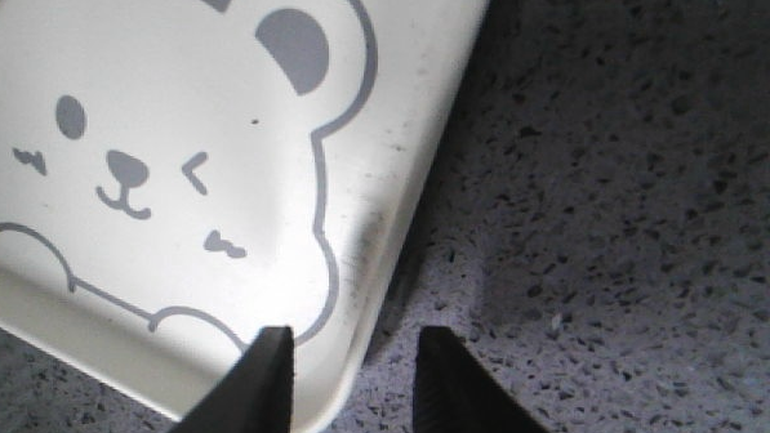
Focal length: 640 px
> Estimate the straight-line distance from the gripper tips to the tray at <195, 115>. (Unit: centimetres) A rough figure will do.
Around 7 centimetres
